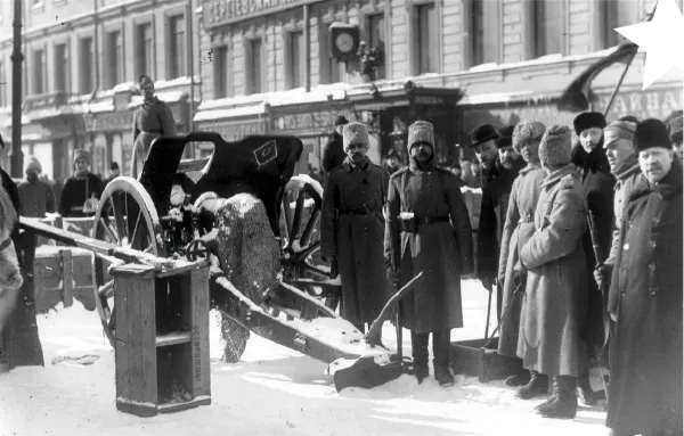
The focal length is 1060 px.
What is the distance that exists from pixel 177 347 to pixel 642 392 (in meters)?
2.59

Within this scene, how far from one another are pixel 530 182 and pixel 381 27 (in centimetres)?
1561

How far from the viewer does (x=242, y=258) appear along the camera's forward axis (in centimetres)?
732

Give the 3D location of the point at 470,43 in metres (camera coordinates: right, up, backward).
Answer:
(2.31, 3.14, -19.09)

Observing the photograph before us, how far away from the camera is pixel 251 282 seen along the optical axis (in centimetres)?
733

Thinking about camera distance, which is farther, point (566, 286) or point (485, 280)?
point (485, 280)

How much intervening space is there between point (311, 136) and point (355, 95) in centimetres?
283

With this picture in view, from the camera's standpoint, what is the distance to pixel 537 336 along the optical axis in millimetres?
5938

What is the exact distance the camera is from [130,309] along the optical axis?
585 centimetres

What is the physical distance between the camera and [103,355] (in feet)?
25.9

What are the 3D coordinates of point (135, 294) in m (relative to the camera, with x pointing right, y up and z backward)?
(-1.13, -0.42, -5.82)

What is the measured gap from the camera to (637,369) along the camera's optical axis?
15.6 ft

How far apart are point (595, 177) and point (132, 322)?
2751 mm

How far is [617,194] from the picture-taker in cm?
541

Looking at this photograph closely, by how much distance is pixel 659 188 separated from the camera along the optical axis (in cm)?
471

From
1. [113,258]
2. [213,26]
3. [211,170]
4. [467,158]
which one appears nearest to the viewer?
[113,258]

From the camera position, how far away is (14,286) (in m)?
6.18

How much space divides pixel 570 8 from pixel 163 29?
14.0 metres

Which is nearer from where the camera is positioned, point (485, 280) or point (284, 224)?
point (485, 280)

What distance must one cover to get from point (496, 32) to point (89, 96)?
15946 millimetres

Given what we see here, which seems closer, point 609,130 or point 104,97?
point 609,130

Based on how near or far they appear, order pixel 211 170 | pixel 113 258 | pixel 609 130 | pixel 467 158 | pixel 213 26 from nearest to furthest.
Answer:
pixel 609 130
pixel 113 258
pixel 211 170
pixel 467 158
pixel 213 26

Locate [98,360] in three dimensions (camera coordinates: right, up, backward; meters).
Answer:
(-1.77, -1.04, -7.73)
